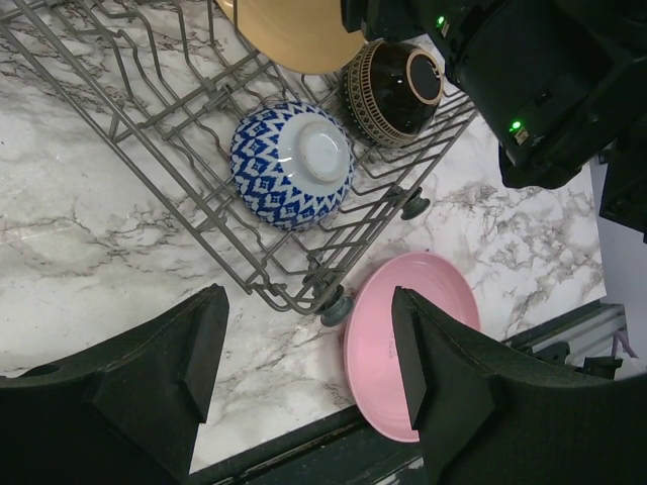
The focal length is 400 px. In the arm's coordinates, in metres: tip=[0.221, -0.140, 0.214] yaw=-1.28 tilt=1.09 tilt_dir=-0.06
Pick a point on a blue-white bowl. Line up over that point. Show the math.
Blue-white bowl: pixel (290, 162)
Going straight down, the gripper lands at: (181, 295)
Offset right in the image ≈ 0.063 m
Offset up in the image ≈ 0.102 m
Image right, in the arm's axes = (cos(yaw), sin(yaw)) = (cos(-1.28), sin(-1.28)) = (0.287, -0.958)
Image up, in the arm's axes = (-sin(yaw), cos(yaw)) = (0.958, 0.287)
Move = offset right × image right + offset up × image up = 0.063 × (0.287, -0.958) + 0.102 × (0.958, 0.287) = (0.116, -0.031) m
Goal = tip + move = (0.221, -0.140) + (0.116, -0.031) = (0.337, -0.171) m
Distance to move = √(0.116² + (-0.031)²) = 0.120 m
Lined up to begin with (within 0.02 m)? 0.120 ≥ 0.02, so no
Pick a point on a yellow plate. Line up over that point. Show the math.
Yellow plate: pixel (301, 34)
Going straight down, the gripper lands at: (181, 295)
Offset right in the image ≈ 0.058 m
Offset up in the image ≈ 0.194 m
Image right, in the arm's axes = (cos(yaw), sin(yaw)) = (cos(-1.28), sin(-1.28)) = (0.287, -0.958)
Image up, in the arm's axes = (-sin(yaw), cos(yaw)) = (0.958, 0.287)
Move = offset right × image right + offset up × image up = 0.058 × (0.287, -0.958) + 0.194 × (0.958, 0.287) = (0.202, 0.000) m
Goal = tip + move = (0.221, -0.140) + (0.202, 0.000) = (0.423, -0.140) m
Distance to move = √(0.202² + 0.000²) = 0.202 m
Lined up to begin with (within 0.02 m)? 0.202 ≥ 0.02, so no
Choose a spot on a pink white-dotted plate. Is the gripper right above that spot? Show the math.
Pink white-dotted plate: pixel (423, 272)
Going straight down, the gripper lands at: (181, 295)
Offset right in the image ≈ 0.262 m
Offset up in the image ≈ 0.024 m
Image right, in the arm's axes = (cos(yaw), sin(yaw)) = (cos(-1.28), sin(-1.28)) = (0.287, -0.958)
Image up, in the arm's axes = (-sin(yaw), cos(yaw)) = (0.958, 0.287)
Move = offset right × image right + offset up × image up = 0.262 × (0.287, -0.958) + 0.024 × (0.958, 0.287) = (0.098, -0.244) m
Goal = tip + move = (0.221, -0.140) + (0.098, -0.244) = (0.319, -0.384) m
Distance to move = √(0.098² + (-0.244)²) = 0.263 m
Lined up (within 0.02 m)? 0.263 ≥ 0.02, so no
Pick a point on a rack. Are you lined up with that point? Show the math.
Rack: pixel (172, 85)
Going straight down, the gripper lands at: (181, 295)
Offset right in the image ≈ -0.016 m
Offset up in the image ≈ 0.171 m
Image right, in the arm's axes = (cos(yaw), sin(yaw)) = (cos(-1.28), sin(-1.28)) = (0.287, -0.958)
Image up, in the arm's axes = (-sin(yaw), cos(yaw)) = (0.958, 0.287)
Move = offset right × image right + offset up × image up = -0.016 × (0.287, -0.958) + 0.171 × (0.958, 0.287) = (0.159, 0.064) m
Goal = tip + move = (0.221, -0.140) + (0.159, 0.064) = (0.380, -0.076) m
Distance to move = √(0.159² + 0.064²) = 0.171 m
Lined up (within 0.02 m)? 0.171 ≥ 0.02, so no
